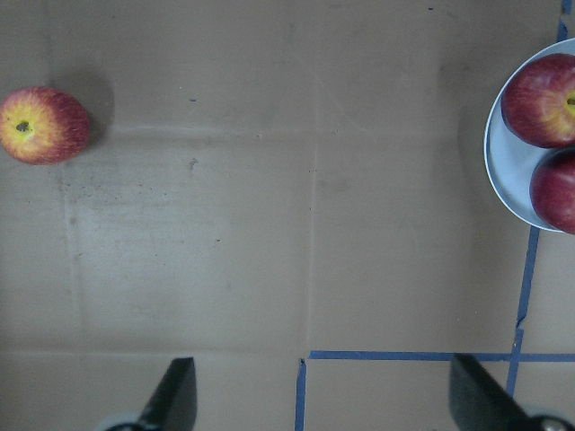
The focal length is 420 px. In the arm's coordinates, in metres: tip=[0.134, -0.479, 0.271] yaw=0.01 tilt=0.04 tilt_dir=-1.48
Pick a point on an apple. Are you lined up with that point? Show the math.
Apple: at (45, 125)
Where the gripper would land: (300, 232)
Offset right in the picture ≈ -0.213 m
Offset up in the picture ≈ 0.110 m
Picture right, in the arm's axes = (cos(yaw), sin(yaw)) = (cos(0.01), sin(0.01)) = (1.000, 0.010)
Picture up, in the arm's axes = (-sin(yaw), cos(yaw)) = (-0.010, 1.000)
Move = offset right × picture right + offset up × picture up = -0.213 × (1.000, 0.010) + 0.110 × (-0.010, 1.000) = (-0.214, 0.108) m
Target = tip + move = (0.134, -0.479) + (-0.214, 0.108) = (-0.080, -0.371) m
Distance to move = √((-0.214)² + 0.108²) = 0.240 m
Lined up (within 0.02 m)? 0.240 ≥ 0.02, so no
